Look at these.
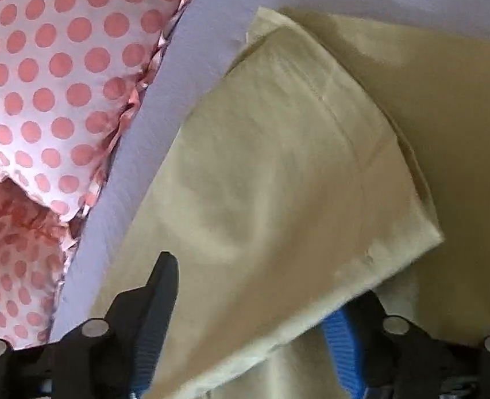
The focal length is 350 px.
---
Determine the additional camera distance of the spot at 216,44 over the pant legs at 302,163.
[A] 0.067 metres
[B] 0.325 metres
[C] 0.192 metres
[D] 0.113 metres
[D]
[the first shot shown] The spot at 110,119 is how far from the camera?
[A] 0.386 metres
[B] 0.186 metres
[A]
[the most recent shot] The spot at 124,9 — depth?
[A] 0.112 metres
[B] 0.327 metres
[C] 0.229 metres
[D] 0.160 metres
[B]
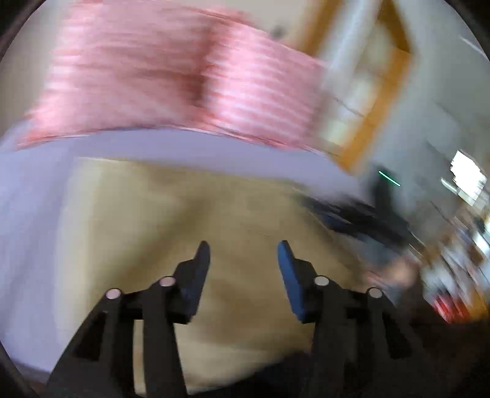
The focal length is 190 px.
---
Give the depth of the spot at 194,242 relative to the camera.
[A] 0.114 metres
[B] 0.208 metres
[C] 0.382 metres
[B]
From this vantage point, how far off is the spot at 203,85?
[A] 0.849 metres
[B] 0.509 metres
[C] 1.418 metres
[B]
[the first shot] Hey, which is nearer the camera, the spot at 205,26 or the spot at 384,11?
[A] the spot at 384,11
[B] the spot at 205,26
[A]
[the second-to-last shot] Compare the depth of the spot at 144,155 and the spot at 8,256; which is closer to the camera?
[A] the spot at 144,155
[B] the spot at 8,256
[A]
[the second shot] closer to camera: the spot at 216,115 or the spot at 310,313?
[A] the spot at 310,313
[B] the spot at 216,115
[A]
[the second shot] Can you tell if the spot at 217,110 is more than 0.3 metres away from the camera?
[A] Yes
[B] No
[A]
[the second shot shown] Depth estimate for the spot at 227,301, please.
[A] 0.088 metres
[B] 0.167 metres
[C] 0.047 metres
[B]
